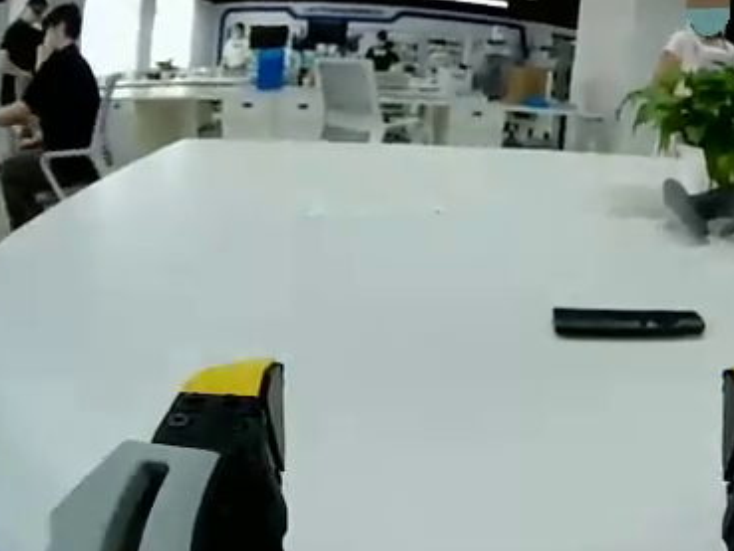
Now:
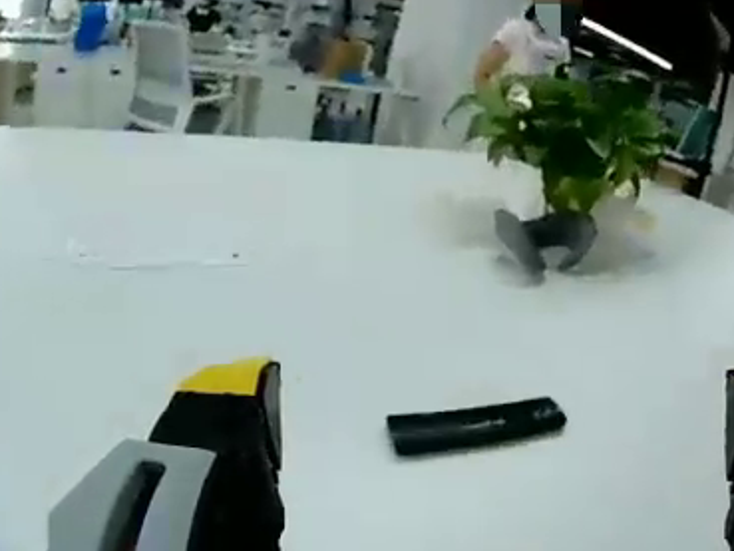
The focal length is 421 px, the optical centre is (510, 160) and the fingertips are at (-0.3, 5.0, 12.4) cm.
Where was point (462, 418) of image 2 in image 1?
[616, 316]
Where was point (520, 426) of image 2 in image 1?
[665, 328]
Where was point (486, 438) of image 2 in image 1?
[635, 333]
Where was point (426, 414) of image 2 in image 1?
[586, 310]
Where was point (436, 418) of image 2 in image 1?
[594, 314]
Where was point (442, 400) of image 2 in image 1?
[600, 304]
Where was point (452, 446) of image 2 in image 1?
[606, 335]
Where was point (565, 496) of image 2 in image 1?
[695, 383]
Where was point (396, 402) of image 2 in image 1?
[561, 302]
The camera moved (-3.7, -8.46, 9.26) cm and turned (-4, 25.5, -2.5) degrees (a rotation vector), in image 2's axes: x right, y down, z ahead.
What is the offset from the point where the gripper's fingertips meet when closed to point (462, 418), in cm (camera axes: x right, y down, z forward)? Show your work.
Same point in image 1: (616, 316)
Lens distortion: too large to triangulate
Estimated depth ≈ 28.5 cm
Right of the camera ≈ -3.8 cm
Down from the camera ≈ 20.2 cm
From the fingertips = (right, down, depth) - fingertips = (-3.8, 20.2, 28.5) - (-0.3, 5.0, 12.4) = (-3.5, 15.2, 16.1) cm
Between the fingers? no
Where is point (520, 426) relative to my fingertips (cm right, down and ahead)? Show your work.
Same point in image 1: (665, 328)
Lens distortion: too large to triangulate
Estimated depth ≈ 29.1 cm
Right of the camera ≈ 0.8 cm
Down from the camera ≈ 21.4 cm
From the fingertips = (right, down, depth) - fingertips = (0.8, 21.4, 29.1) - (-0.3, 5.0, 12.4) = (1.1, 16.4, 16.7) cm
Between the fingers? no
